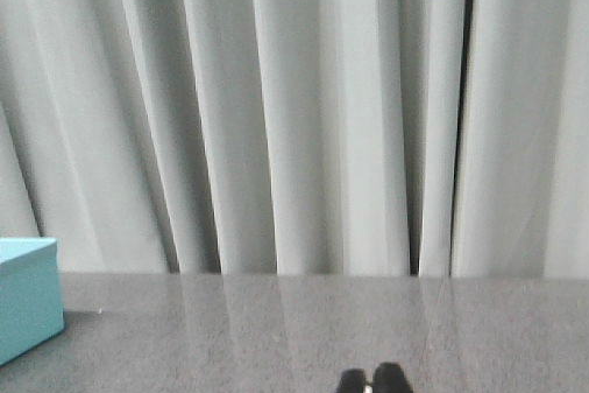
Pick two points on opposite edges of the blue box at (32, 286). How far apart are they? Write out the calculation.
True size ≈ 11.9 cm
Endpoints: (32, 238), (32, 346)
Size in the image = 346 − 238 = 108 px
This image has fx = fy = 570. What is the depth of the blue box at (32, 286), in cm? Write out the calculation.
Depth = focal length × true size ÷ size in the image = 570 × 11.9 ÷ 108 = 62.8 cm
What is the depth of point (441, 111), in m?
0.669
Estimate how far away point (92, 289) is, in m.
0.785
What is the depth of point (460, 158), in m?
0.696
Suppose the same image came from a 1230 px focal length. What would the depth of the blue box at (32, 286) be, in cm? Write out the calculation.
Depth = focal length × true size ÷ size in the image = 1230 × 11.9 ÷ 108 = 135.5 cm
